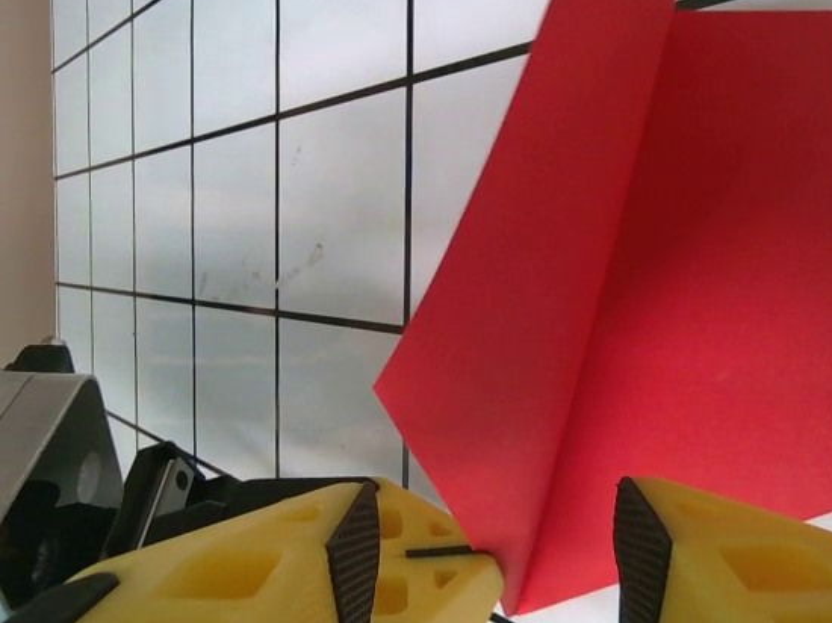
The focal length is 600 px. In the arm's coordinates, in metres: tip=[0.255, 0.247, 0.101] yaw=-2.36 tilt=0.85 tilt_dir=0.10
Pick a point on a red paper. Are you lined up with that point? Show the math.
Red paper: at (734, 322)
Going straight down, the gripper lands at: (715, 422)
Gap right in the image ≈ 0.006 m
Gap up in the image ≈ 0.028 m
Image right, in the arm's axes = (cos(yaw), sin(yaw)) = (cos(-2.36), sin(-2.36)) = (-0.710, -0.704)
Image up, in the arm's axes = (-sin(yaw), cos(yaw)) = (0.704, -0.710)
Move = gap right × image right + gap up × image up = 0.006 × (-0.710, -0.704) + 0.028 × (0.704, -0.710) = (0.015, -0.024) m
New position = tip + move = (0.255, 0.247) + (0.015, -0.024) = (0.270, 0.223) m
Length of the move = √(0.015² + (-0.024)²) = 0.028 m
Lined up (within 0.02 m)? 0.028 ≥ 0.02, so no
